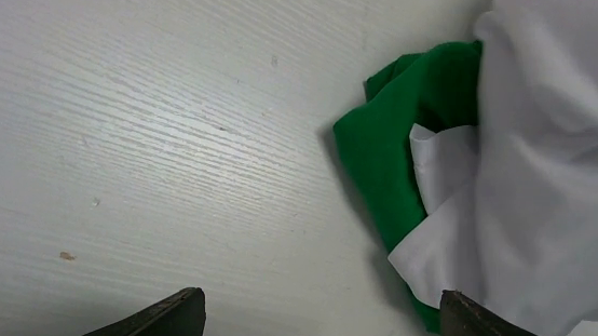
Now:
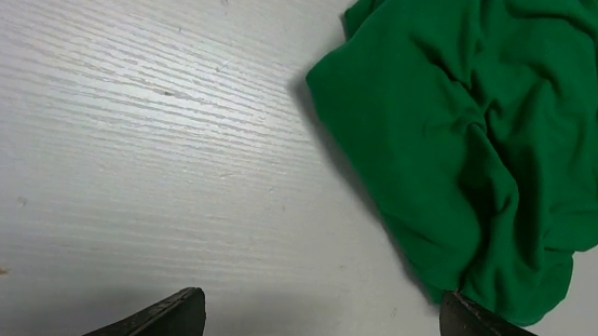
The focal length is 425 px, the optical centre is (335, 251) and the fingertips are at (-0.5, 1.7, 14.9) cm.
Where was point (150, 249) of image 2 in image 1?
[189, 253]
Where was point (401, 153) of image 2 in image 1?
[405, 193]
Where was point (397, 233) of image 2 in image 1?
[398, 263]
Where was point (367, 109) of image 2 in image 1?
[381, 155]
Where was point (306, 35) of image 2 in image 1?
[335, 94]
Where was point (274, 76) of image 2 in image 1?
[307, 123]
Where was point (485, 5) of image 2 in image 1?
[476, 87]
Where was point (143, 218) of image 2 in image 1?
[187, 227]
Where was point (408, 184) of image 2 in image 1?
[410, 218]
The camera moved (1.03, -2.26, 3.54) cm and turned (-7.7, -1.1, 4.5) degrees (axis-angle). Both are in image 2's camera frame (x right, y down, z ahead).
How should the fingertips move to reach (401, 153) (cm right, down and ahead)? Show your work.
Match in image 1: (405, 193)
Lens distortion: small
Without the rotation = (405, 193) rotated by (7.7, 1.1, -4.5) degrees = (408, 127)
Parallax in y = 127 - 153 = -26 px
Pixels from centre = 127 - 251 = -124 px
Depth = (focal length * move down - pixels from centre * move ahead) / parallax = (425 * (-2.26) - (-124) * 3.54) / (-26) = (-960.5 - (-438.96)) / (-26) = -521.54 / (-26) = 20.1 cm
Right of the camera = (x - centre x) * depth / focal length = (401 - 335) * 20.1 / 425 = 3.1 cm
Down from the camera = (y - centre y) * depth / focal length = (153 - 251) * 20.1 / 425 = -4.6 cm
From the fingertips = (right, down, depth) - fingertips = (3.1, -4.6, 20.1) - (-0.5, 1.7, 14.9) = (3.6, -6.3, 5.2) cm
Between the fingers? no
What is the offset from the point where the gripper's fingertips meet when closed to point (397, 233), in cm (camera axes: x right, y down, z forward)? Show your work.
Match in image 1: (398, 263)
Lens distortion: small
Without the rotation = (398, 263) rotated by (7.7, 1.1, -4.5) degrees = (405, 200)
Parallax in y = 200 - 233 = -33 px
Pixels from centre = 200 - 251 = -51 px
Depth = (focal length * move down - pixels from centre * move ahead) / parallax = (425 * (-2.26) - (-51) * 3.54) / (-33) = (-960.5 - (-180.54)) / (-33) = -779.96 / (-33) = 23.6 cm
Right of the camera = (x - centre x) * depth / focal length = (397 - 335) * 23.6 / 425 = 3.4 cm
Down from the camera = (y - centre y) * depth / focal length = (233 - 251) * 23.6 / 425 = -1.0 cm
From the fingertips = (right, down, depth) - fingertips = (3.4, -1.0, 23.6) - (-0.5, 1.7, 14.9) = (3.9, -2.7, 8.7) cm
Between the fingers? no
